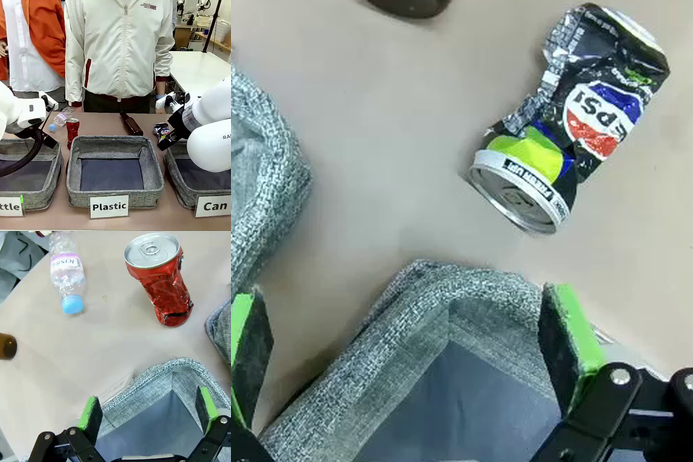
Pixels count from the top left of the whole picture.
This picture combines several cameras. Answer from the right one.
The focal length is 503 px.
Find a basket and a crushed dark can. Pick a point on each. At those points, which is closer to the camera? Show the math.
Basket: at (424, 293), depth ≈ 17.9 cm
Crushed dark can: at (571, 118), depth ≈ 24.2 cm
Depths: 17.9 < 24.2
Closer to the camera: basket
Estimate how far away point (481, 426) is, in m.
0.246
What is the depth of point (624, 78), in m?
0.249
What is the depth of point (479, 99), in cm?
27.9
